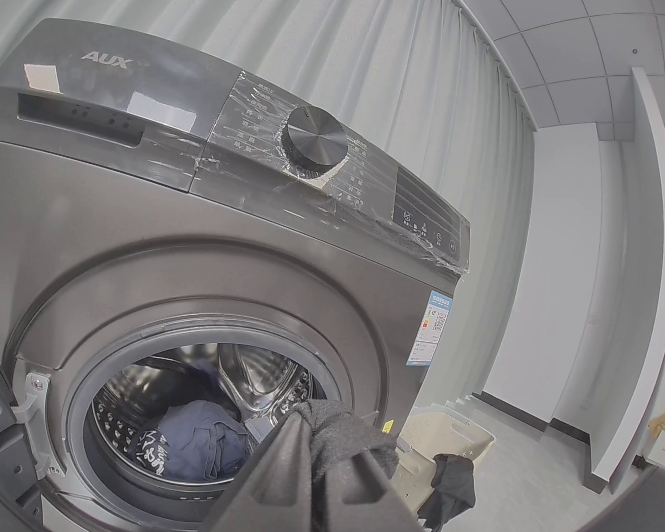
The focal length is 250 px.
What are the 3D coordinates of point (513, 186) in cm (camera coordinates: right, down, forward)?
(149.0, -66.0, 173.9)

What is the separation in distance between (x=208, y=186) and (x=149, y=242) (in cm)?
6.1

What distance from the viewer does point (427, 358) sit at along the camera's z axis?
13.86 inches

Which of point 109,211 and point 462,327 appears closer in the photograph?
point 109,211

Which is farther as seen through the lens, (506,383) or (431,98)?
(506,383)

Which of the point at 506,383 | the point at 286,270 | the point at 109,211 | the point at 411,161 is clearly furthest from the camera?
the point at 506,383

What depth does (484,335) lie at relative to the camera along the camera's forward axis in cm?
179.3

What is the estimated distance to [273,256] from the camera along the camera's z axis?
212 mm

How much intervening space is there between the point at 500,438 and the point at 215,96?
2154mm

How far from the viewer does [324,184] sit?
0.211 m

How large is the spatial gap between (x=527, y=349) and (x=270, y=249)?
2536 mm

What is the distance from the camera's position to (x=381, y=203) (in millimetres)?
252

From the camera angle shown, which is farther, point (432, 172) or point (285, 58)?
point (432, 172)

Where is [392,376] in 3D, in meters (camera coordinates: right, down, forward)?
(0.084, 0.151, 0.315)

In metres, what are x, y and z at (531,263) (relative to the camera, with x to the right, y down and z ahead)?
(1.878, -0.041, 1.972)

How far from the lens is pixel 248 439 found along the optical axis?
0.415m

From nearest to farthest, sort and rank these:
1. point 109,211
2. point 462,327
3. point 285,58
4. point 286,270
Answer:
point 109,211 → point 286,270 → point 285,58 → point 462,327

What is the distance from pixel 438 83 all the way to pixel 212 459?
5.672ft

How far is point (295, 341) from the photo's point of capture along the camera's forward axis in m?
0.233

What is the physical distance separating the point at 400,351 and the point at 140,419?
1.908 ft

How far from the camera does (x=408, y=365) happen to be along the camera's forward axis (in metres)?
0.328

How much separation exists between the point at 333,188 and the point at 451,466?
631mm

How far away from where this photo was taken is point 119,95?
116 mm
